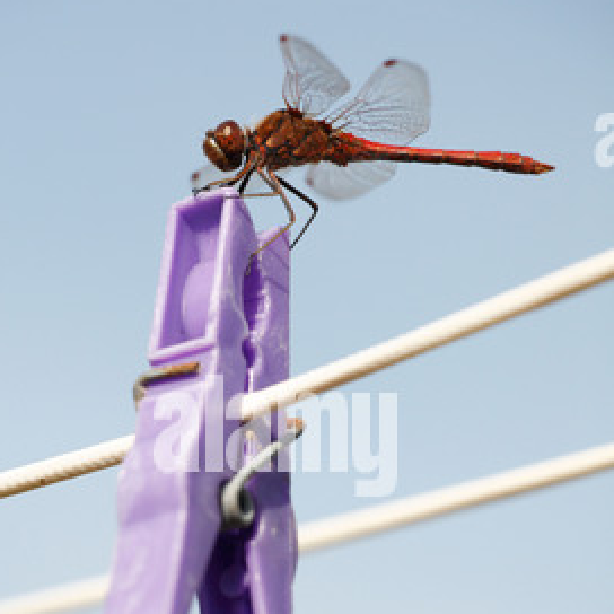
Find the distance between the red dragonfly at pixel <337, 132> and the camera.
Approximately 20.0 cm
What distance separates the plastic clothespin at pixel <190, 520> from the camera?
Approximately 13.4 cm
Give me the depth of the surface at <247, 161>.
Approximately 18.5 cm
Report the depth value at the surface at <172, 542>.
Approximately 13.2 cm
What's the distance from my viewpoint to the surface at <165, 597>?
Approximately 12.9 cm
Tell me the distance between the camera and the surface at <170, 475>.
Approximately 13.6 cm
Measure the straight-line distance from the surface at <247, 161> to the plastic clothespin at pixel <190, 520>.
Approximately 6.7 cm
